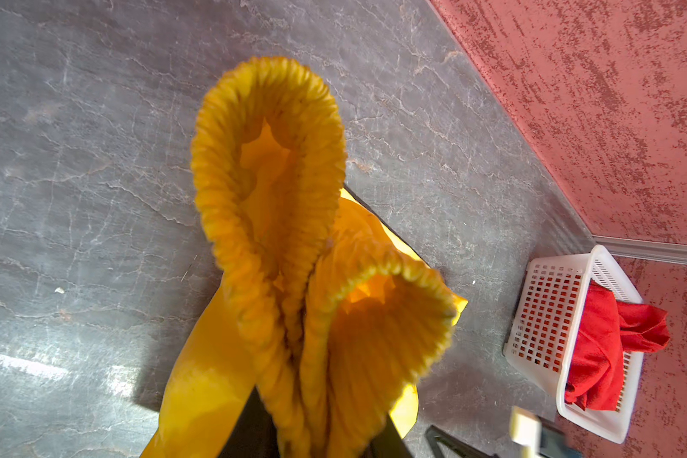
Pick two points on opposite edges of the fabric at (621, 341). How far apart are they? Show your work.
Physical size ≈ 21.2 cm
Edge pixels: (603, 410), (631, 304)
Size in the image = √((631 − 603)² + (410 − 304)²) = 110 px
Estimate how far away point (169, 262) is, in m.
0.257
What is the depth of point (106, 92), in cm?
23.1
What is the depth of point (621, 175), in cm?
54.9
